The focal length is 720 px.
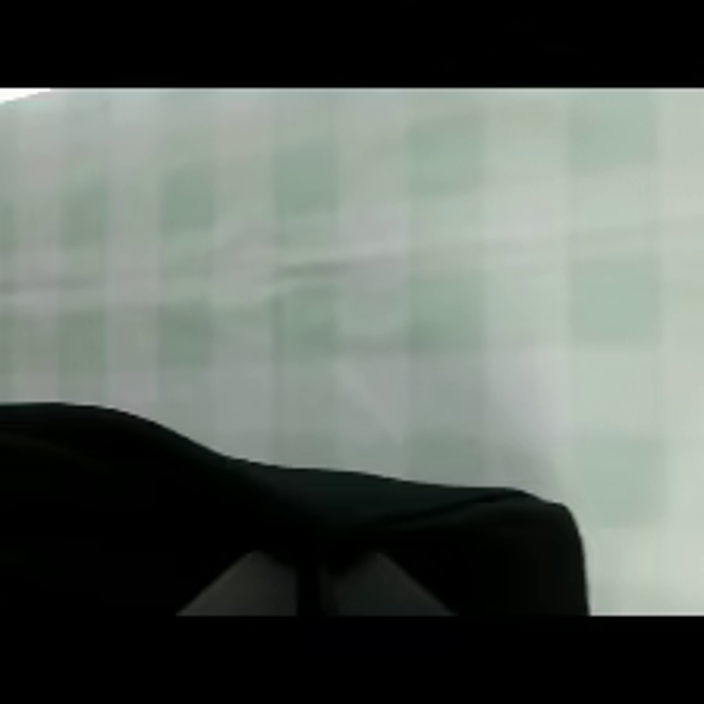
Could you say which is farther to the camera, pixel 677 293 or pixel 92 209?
pixel 92 209

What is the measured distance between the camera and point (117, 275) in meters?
0.46

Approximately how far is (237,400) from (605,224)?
8.35 inches

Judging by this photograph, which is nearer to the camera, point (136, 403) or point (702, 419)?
point (702, 419)

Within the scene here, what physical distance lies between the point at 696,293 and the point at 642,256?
0.093 ft

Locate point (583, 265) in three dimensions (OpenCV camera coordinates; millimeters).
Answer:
(131, -59, 340)

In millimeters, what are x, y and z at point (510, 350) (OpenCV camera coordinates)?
(100, -20, 351)

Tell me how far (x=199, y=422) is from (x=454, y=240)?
0.18m

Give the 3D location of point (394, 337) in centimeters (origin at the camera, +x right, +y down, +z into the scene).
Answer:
(4.6, -2.8, 37.7)

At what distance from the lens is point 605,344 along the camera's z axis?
0.33 metres

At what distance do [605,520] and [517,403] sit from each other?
0.07m

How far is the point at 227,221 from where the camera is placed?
0.43 meters

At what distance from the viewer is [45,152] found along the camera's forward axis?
1.605 ft

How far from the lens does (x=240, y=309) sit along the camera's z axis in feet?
1.37

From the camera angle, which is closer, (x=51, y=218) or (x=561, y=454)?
(x=561, y=454)

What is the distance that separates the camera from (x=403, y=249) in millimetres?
379

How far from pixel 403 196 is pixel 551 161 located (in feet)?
0.25

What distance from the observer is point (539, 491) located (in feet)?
1.12

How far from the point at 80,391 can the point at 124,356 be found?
0.133ft

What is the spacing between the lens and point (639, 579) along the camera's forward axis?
321 millimetres

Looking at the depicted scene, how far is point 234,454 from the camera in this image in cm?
41.4
